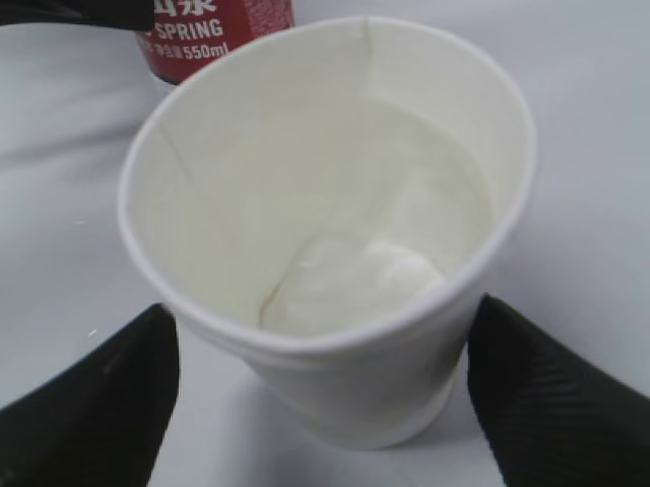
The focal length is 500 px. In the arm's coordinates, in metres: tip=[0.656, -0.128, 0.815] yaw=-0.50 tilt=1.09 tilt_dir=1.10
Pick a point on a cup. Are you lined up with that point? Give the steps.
Cup: pixel (335, 244)
Going straight down, the gripper lands at: (326, 387)
Error right in the picture ≈ 0.005 m
Error up in the picture ≈ 0.039 m
Picture right, in the arm's axes = (cos(yaw), sin(yaw)) = (cos(-0.50), sin(-0.50)) = (0.878, -0.479)
Picture up, in the arm's axes = (-sin(yaw), cos(yaw)) = (0.479, 0.878)
Move = error right × picture right + error up × picture up = 0.005 × (0.878, -0.479) + 0.039 × (0.479, 0.878) = (0.023, 0.032) m
Goal = tip + move = (0.656, -0.128) + (0.023, 0.032) = (0.679, -0.096) m
Length of the move = √(0.023² + 0.032²) = 0.039 m
Lined up (within 0.02 m)? 0.039 ≥ 0.02, so no
